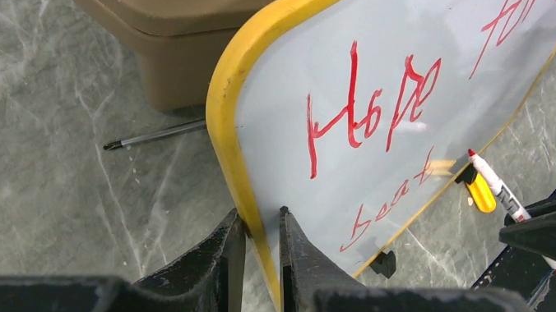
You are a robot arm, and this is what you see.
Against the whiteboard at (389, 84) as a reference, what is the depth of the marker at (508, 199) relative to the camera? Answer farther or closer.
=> Farther
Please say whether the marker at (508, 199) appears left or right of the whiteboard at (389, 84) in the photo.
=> Right
